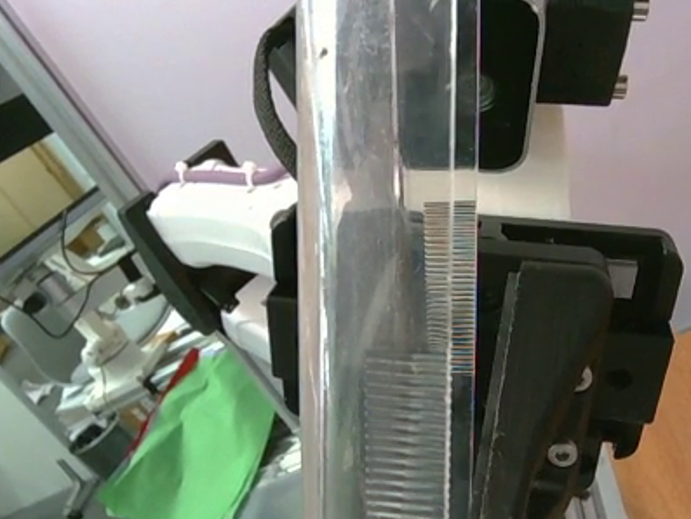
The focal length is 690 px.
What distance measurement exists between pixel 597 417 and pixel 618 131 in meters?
0.525

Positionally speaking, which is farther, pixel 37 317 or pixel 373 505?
pixel 37 317

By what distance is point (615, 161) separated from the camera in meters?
0.656

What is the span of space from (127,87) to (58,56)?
7.3 centimetres

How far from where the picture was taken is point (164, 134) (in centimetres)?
71.3

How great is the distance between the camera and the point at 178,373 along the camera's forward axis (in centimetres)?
105.9

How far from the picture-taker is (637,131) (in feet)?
2.105

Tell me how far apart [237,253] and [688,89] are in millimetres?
454

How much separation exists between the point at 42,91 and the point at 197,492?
1.637ft

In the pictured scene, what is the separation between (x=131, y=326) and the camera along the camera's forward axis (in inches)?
57.33

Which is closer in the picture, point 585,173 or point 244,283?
point 244,283

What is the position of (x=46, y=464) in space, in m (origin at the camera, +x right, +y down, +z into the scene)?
(-1.308, 0.895, 2.953)

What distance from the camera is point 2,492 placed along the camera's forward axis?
2.951m

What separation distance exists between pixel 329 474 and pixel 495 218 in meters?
0.117

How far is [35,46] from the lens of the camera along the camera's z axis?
692 mm

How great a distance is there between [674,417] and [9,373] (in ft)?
10.229

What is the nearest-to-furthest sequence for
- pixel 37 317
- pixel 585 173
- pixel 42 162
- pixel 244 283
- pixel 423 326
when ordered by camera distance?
pixel 423 326
pixel 244 283
pixel 585 173
pixel 37 317
pixel 42 162

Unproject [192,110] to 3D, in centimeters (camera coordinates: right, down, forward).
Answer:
(-15.1, -14.6, 69.7)

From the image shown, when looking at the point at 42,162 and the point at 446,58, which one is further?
the point at 42,162

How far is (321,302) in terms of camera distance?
76 mm

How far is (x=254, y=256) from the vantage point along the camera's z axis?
39.5 cm

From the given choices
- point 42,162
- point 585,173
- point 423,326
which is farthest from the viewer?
point 42,162

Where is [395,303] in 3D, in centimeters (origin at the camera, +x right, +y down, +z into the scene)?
(0.6, 0.5, 7.6)
